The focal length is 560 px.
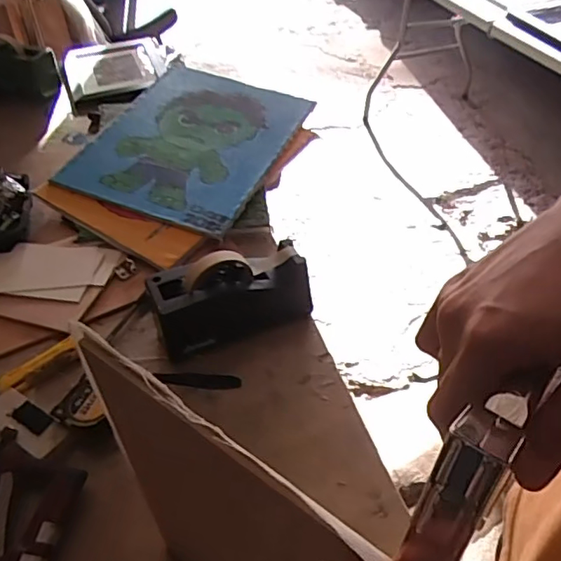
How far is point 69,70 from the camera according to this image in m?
1.354

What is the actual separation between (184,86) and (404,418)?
1040 millimetres

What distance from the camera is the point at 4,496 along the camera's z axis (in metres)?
0.561

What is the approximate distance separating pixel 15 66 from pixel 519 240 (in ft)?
4.101

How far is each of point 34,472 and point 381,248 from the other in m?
1.583

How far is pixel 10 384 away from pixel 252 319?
303mm

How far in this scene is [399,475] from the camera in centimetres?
136.6

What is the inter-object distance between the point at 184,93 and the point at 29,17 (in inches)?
52.41

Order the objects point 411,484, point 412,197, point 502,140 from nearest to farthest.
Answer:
point 411,484 → point 412,197 → point 502,140

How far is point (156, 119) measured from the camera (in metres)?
1.024

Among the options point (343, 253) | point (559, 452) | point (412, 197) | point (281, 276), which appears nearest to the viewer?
point (559, 452)

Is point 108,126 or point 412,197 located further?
point 412,197

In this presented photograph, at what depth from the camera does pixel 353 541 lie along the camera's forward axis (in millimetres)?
247

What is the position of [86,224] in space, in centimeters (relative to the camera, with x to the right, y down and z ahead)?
(-30.1, -8.7, 87.0)

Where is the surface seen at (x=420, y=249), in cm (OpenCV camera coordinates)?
(49.3, -11.0, 197.6)

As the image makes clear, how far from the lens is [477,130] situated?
2548 mm

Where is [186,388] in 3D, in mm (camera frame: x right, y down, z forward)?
(-112, 129, 667)

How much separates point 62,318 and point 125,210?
212 mm

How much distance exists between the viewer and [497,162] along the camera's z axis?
2.338m

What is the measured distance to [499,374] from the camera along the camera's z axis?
24.5cm

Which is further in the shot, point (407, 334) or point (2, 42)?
point (407, 334)

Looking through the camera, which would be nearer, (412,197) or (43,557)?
(43,557)

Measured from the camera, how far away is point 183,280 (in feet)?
2.242
